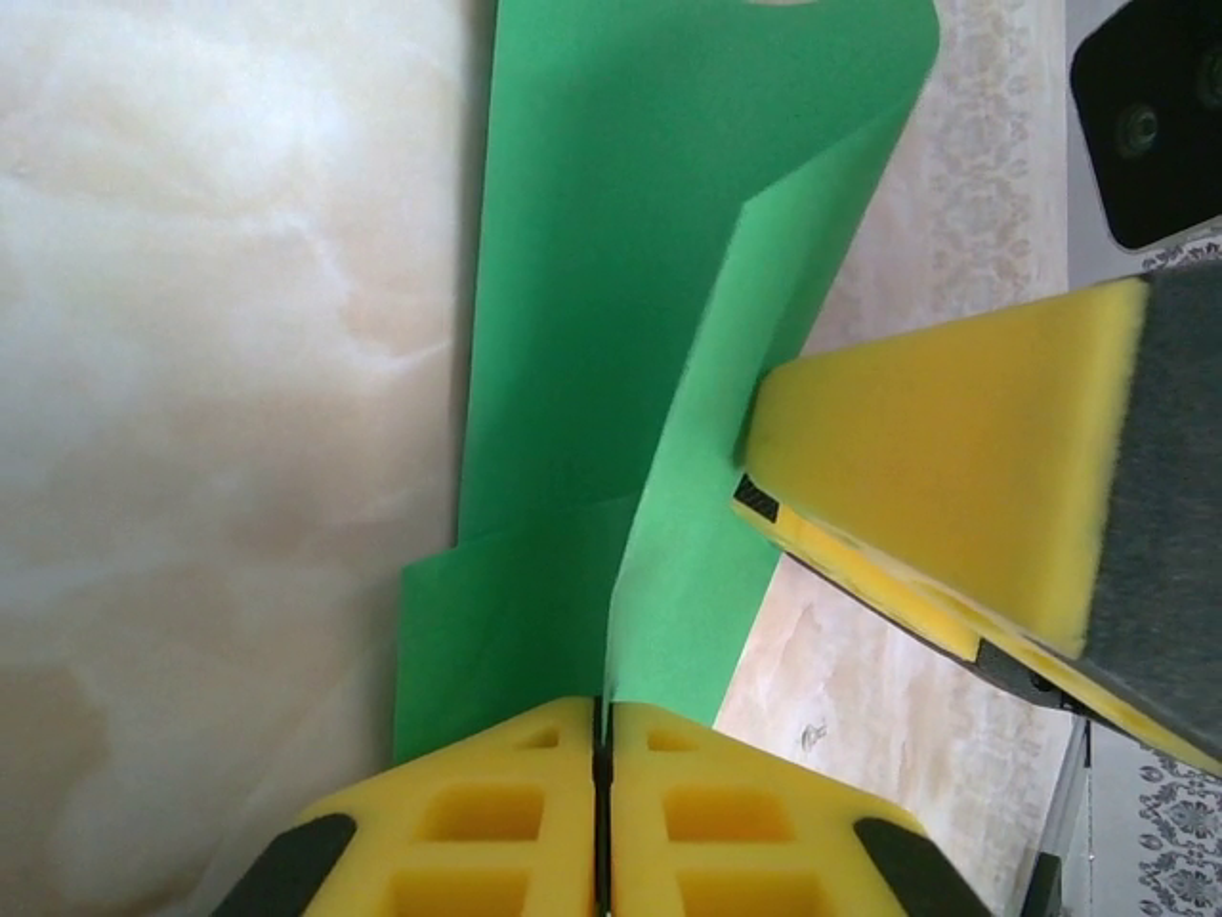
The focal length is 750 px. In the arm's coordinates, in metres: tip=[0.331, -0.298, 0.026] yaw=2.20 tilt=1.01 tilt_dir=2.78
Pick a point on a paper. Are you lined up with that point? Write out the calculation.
Paper: pixel (690, 151)
Where the gripper would land if lowered straight down: (539, 722)
Error right in the image: about 0.006 m
Error up in the image: about 0.074 m
Image right, in the arm's axes = (cos(yaw), sin(yaw)) = (cos(2.20), sin(2.20)) = (-0.589, 0.808)
Image up, in the arm's axes = (-sin(yaw), cos(yaw)) = (-0.808, -0.589)
Move = error right * image right + error up * image up = 0.006 * (-0.589, 0.808) + 0.074 * (-0.808, -0.589) = (-0.063, -0.039) m
Goal = tip + move = (0.331, -0.298) + (-0.063, -0.039) = (0.268, -0.337) m
Distance to move = sqrt((-0.063)^2 + (-0.039)^2) = 0.074 m
Lined up (within 0.02 m)? 0.074 >= 0.02, so no
